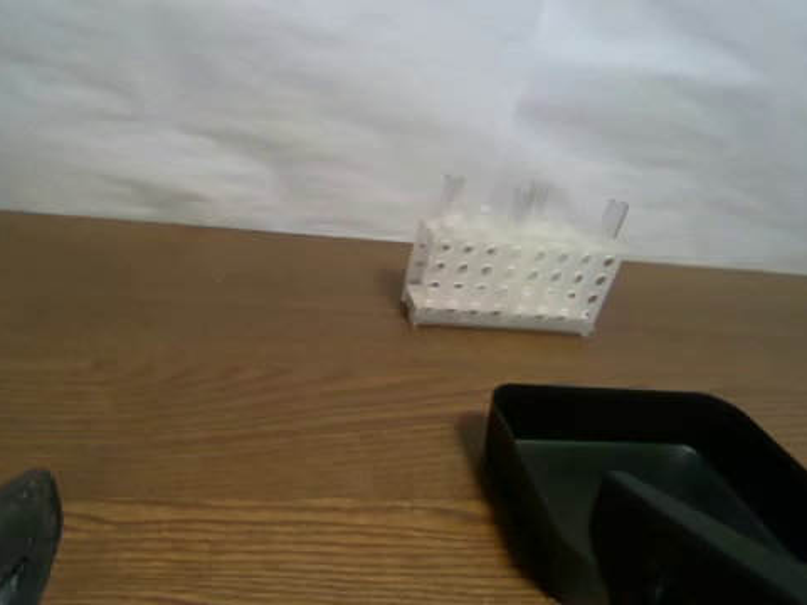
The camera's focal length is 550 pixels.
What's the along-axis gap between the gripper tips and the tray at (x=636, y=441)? approximately 237 millimetres
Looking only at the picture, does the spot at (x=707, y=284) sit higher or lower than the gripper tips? higher
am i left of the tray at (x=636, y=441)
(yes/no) yes
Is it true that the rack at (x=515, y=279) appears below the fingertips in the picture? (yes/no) no
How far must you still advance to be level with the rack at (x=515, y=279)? approximately 382 millimetres
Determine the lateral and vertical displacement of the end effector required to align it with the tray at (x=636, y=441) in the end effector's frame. right by 217 millimetres, then down by 184 millimetres
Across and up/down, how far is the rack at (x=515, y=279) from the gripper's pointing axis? right by 163 millimetres, then down by 123 millimetres
